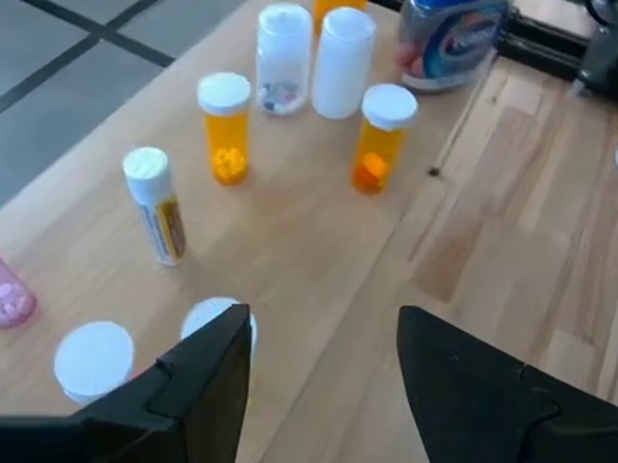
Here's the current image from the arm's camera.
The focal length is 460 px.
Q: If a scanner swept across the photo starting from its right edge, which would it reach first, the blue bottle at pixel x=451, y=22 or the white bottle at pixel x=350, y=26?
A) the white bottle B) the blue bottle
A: B) the blue bottle
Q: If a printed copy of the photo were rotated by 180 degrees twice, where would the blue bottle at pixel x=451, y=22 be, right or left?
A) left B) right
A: B) right
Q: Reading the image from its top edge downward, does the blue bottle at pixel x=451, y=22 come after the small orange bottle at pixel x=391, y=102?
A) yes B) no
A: B) no
